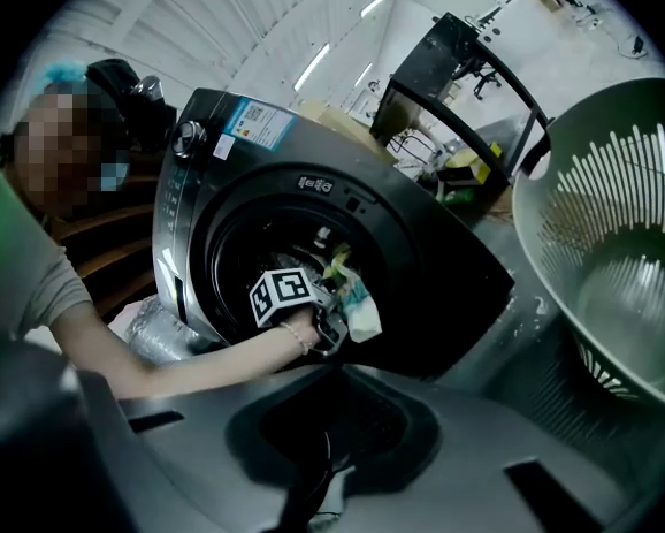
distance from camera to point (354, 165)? approx. 0.240 metres
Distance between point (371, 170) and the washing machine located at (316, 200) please approx. 0.095 metres
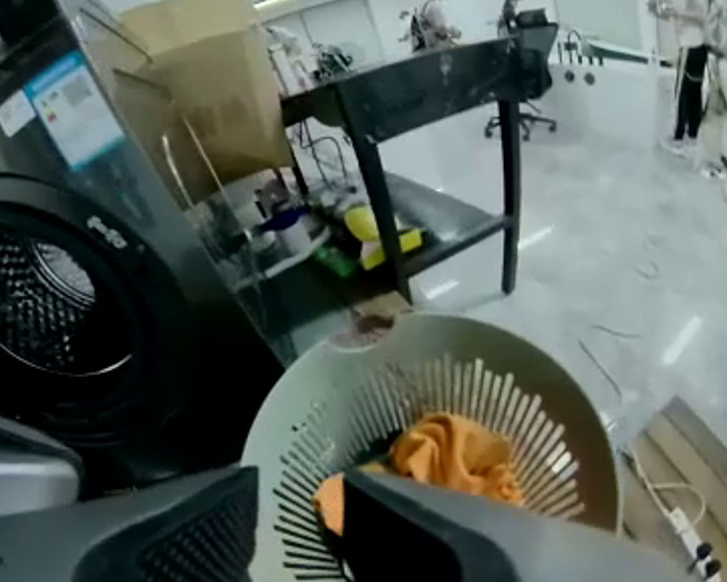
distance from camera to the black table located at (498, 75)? approx. 0.652 metres
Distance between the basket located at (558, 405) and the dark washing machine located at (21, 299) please approx. 1.030 metres
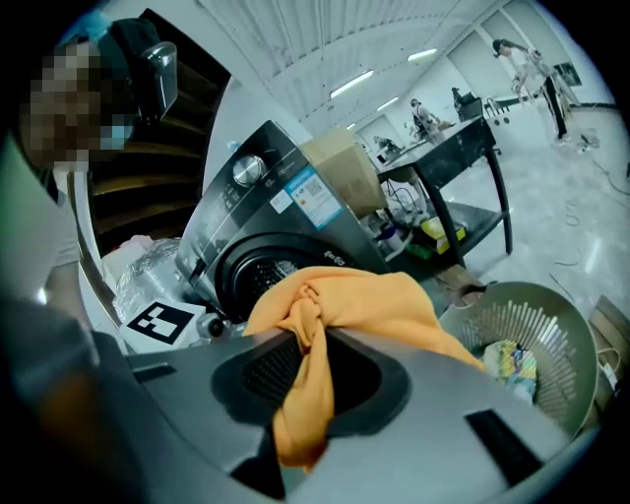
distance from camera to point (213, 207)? approx. 0.303 metres
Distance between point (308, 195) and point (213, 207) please approx. 0.233 metres
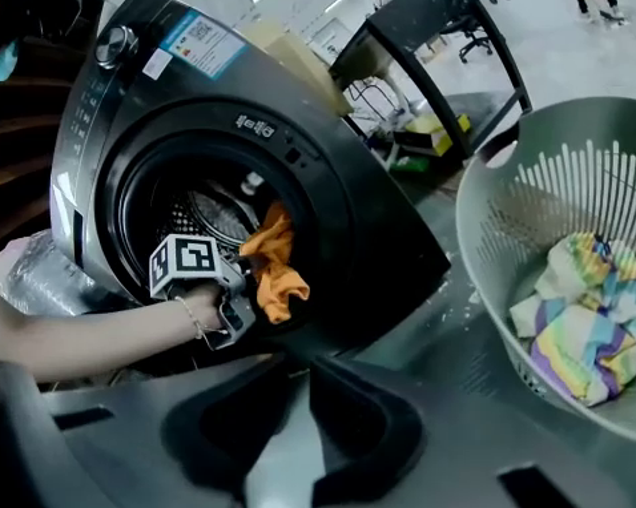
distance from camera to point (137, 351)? approx. 0.163 metres
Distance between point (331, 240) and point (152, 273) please approx. 0.285 metres
